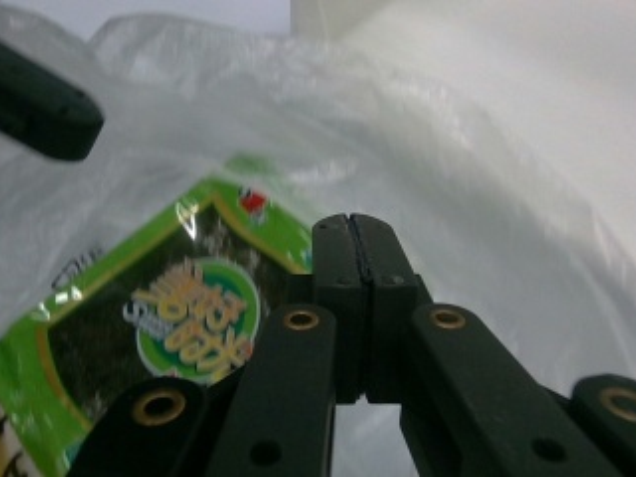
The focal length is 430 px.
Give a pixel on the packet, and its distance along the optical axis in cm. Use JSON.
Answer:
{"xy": [171, 320], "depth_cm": 17.1}

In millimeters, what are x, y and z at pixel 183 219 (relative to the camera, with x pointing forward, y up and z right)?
(192, 8, -59)

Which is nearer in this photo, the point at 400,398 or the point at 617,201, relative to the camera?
the point at 400,398

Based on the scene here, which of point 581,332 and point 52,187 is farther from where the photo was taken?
point 52,187

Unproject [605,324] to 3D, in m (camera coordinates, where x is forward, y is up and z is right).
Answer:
(0.163, -0.033, 0.110)

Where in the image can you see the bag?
(460, 150)

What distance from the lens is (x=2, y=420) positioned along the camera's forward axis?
0.536 ft

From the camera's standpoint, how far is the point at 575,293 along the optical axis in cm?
17.0

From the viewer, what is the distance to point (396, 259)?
0.087 m

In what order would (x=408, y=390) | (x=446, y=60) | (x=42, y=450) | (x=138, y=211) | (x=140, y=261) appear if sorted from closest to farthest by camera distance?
1. (x=408, y=390)
2. (x=42, y=450)
3. (x=140, y=261)
4. (x=138, y=211)
5. (x=446, y=60)

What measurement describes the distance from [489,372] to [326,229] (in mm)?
52

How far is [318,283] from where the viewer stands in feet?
0.260

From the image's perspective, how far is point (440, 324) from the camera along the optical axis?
7.0 centimetres

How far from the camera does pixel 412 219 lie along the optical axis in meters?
0.200

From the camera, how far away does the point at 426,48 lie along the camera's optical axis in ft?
0.872

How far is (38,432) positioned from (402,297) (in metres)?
0.152

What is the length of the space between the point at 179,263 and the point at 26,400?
0.245ft

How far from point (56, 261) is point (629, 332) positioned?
10.03 inches

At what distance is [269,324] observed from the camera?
0.231ft
